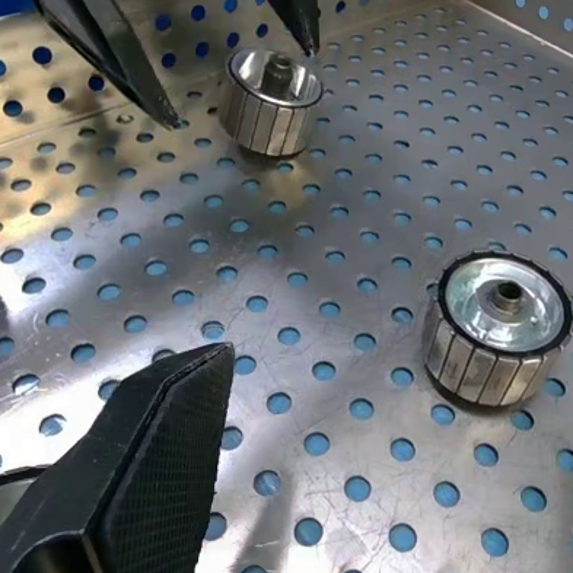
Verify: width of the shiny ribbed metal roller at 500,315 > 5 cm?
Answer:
no
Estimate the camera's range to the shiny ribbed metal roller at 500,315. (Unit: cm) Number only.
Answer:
14.4
